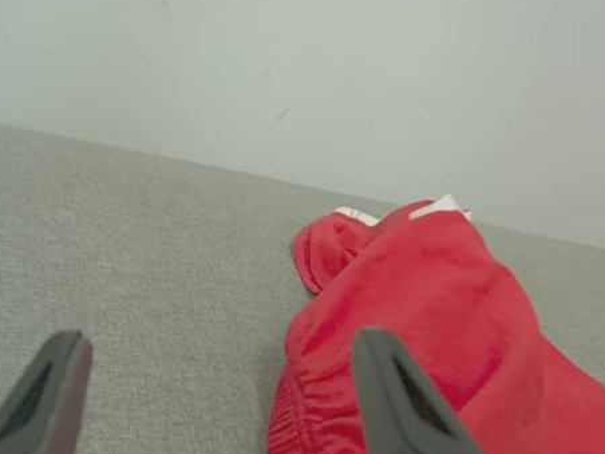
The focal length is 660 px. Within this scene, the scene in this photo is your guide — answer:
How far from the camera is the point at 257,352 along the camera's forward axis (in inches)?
10.82

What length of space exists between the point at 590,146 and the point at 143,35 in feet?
1.842

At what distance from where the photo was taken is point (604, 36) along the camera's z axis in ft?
2.573

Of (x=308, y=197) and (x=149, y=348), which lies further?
(x=308, y=197)

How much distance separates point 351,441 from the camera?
21.6 cm

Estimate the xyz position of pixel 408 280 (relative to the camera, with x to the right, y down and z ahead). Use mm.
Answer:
(41, 22, 273)

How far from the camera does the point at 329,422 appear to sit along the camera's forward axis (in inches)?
8.64

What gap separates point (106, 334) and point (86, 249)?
6.0cm

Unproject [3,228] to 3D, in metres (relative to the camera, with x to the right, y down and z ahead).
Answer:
(-0.136, 0.000, 0.285)

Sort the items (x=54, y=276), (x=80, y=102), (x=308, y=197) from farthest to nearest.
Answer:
1. (x=80, y=102)
2. (x=308, y=197)
3. (x=54, y=276)

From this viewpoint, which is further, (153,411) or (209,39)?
(209,39)

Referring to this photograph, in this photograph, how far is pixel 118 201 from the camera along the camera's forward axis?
1.156 feet

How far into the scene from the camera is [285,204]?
1.426 ft

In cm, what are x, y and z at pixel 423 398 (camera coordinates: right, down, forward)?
(1.5, 2.2, 8.8)

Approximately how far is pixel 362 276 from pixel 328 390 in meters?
0.056

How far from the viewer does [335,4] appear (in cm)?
66.1

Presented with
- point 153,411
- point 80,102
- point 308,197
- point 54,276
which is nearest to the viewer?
point 153,411

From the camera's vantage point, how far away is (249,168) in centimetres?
72.4

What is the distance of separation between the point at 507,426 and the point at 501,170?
643mm

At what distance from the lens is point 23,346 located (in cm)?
22.5

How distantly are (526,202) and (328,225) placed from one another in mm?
577

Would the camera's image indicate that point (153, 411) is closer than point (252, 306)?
Yes

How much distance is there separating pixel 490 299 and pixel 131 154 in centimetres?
25.0
